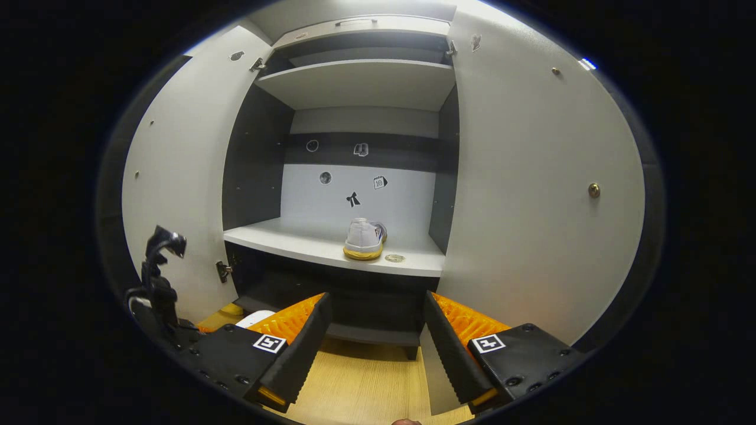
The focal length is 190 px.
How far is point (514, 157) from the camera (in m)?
0.122
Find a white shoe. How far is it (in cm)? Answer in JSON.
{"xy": [366, 236], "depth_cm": 30.0}
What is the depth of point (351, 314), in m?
0.377
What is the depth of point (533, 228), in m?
0.097
